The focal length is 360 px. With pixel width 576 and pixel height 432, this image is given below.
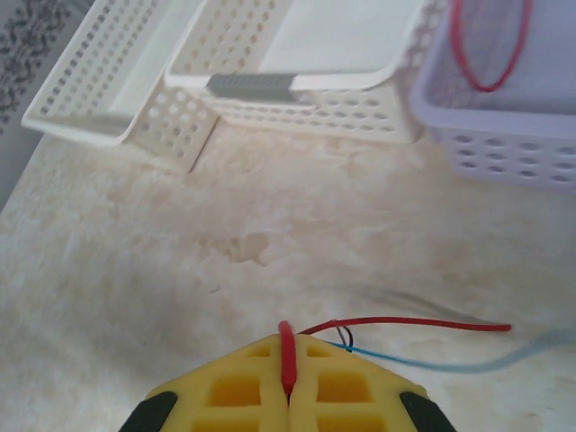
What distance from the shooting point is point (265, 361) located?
0.076 meters

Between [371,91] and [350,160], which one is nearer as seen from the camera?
[371,91]

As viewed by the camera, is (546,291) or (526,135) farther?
(546,291)

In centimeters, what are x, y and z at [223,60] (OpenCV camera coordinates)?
(-6.3, -15.5, 34.2)

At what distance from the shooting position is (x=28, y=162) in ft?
1.932

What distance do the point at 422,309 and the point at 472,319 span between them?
0.088ft

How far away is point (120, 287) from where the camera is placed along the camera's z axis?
1.155 ft

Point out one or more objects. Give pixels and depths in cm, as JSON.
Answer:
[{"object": "table", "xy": [181, 271], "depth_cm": 31.9}, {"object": "lilac basket", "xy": [504, 145], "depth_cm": 17.1}]

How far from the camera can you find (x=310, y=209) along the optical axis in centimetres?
27.6

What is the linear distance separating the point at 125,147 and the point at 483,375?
0.311 m

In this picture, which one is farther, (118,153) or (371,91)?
(118,153)

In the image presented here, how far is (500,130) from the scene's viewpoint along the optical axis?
5.75 inches

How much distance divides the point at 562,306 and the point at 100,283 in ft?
1.275

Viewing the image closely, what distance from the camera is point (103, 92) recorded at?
499mm

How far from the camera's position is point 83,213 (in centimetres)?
43.9

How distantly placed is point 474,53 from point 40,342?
0.482m

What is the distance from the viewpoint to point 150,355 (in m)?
0.300

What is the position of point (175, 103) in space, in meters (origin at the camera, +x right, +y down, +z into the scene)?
(-0.103, -0.107, 0.324)
